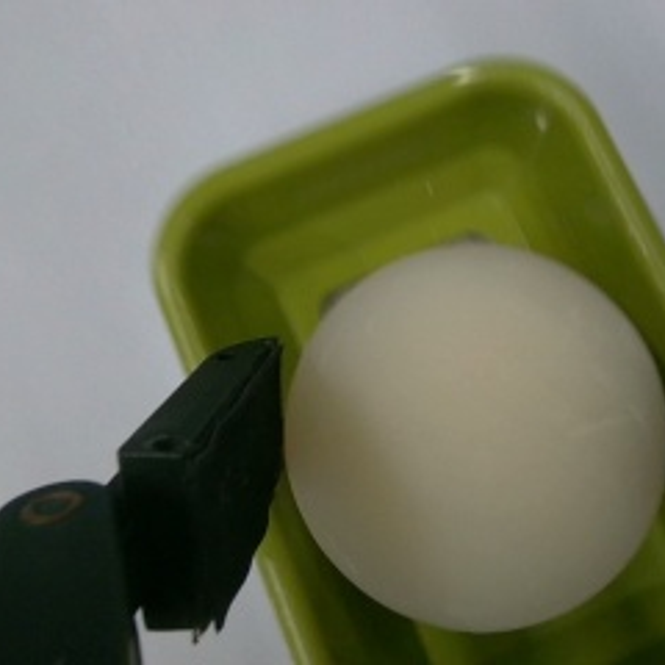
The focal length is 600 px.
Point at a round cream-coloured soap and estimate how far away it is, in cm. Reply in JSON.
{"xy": [477, 430], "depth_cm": 9.6}
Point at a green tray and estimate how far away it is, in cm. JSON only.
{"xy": [477, 159], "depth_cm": 13.7}
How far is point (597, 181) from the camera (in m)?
0.119
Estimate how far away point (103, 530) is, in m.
0.061
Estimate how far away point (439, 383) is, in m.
0.097
